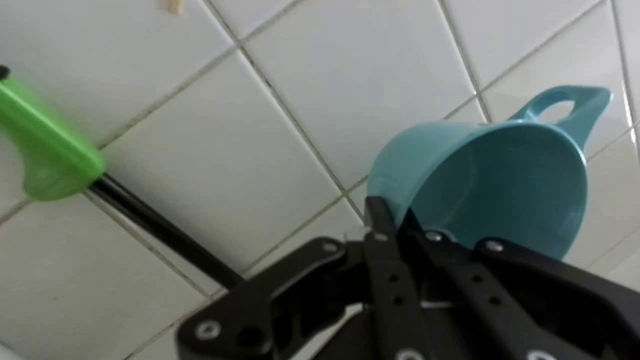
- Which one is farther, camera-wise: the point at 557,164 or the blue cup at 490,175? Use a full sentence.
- As for the point at 557,164 and the blue cup at 490,175, the farther away is the blue cup at 490,175.
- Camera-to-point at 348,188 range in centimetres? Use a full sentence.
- The distance from the camera to the point at 348,188 is 24.4 cm.
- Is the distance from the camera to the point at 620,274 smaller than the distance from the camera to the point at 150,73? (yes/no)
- No.
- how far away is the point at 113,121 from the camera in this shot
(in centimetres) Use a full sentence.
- In this image, the depth of the point at 113,121 is roughly 18.9 cm.
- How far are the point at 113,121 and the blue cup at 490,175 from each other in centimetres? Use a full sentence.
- The actual distance between the point at 113,121 and the blue cup at 490,175 is close to 20.1 cm.
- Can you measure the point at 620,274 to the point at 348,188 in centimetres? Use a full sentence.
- The point at 620,274 and the point at 348,188 are 30.7 cm apart.
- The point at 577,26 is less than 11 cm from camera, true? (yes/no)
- No.
